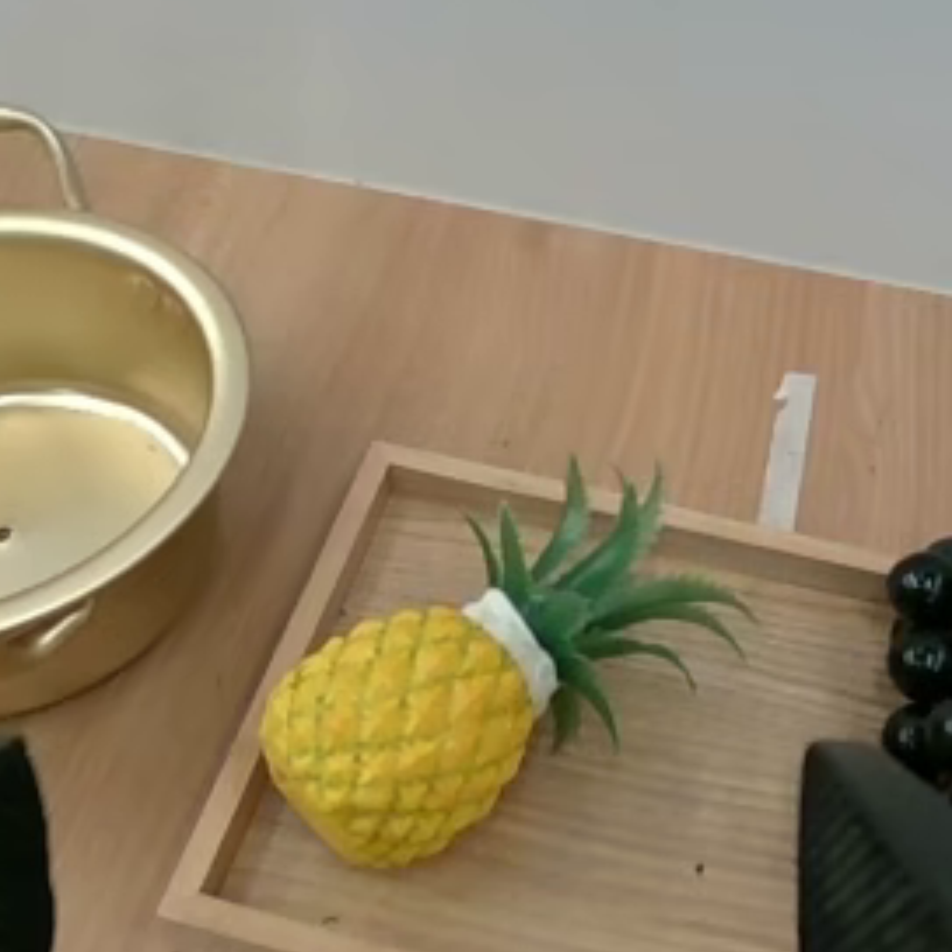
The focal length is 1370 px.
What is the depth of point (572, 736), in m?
0.382
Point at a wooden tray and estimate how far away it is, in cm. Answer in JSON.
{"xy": [603, 929], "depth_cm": 34.7}
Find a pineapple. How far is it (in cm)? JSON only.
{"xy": [400, 733], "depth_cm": 31.9}
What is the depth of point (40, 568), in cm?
40.8
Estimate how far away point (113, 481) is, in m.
0.429
